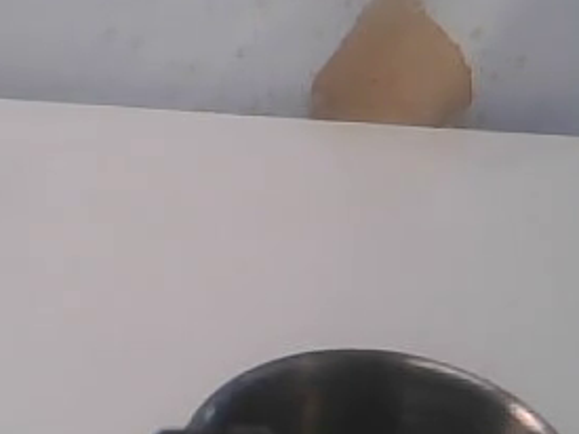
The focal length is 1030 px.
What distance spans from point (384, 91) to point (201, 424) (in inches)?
21.57

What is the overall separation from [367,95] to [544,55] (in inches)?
4.88

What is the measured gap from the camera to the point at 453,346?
0.493 m

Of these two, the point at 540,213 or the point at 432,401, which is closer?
the point at 432,401

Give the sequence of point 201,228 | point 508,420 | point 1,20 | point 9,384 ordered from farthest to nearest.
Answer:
point 1,20 → point 201,228 → point 9,384 → point 508,420

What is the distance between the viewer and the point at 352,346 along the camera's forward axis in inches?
19.17

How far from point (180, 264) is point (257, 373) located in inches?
11.59

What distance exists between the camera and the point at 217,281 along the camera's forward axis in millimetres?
532

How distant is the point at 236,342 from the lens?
483mm

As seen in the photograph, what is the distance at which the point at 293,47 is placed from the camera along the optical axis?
0.755m

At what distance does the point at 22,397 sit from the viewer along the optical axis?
43.4 cm

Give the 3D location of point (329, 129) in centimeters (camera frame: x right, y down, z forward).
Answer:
(2.8, -6.2, 73.7)

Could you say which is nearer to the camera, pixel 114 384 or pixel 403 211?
pixel 114 384

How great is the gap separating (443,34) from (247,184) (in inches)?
7.78

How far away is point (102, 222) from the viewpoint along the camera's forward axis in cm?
58.4

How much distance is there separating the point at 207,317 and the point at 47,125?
0.272 meters

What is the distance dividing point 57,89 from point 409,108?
265mm

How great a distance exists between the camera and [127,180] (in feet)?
2.098

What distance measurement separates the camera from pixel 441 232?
600mm

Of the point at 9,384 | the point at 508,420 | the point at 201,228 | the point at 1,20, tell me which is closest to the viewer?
the point at 508,420

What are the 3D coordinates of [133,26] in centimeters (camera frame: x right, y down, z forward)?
(-11.4, -14.0, 75.5)

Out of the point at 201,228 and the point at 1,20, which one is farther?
the point at 1,20

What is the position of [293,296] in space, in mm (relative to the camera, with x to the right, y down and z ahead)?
(2, 40, 524)
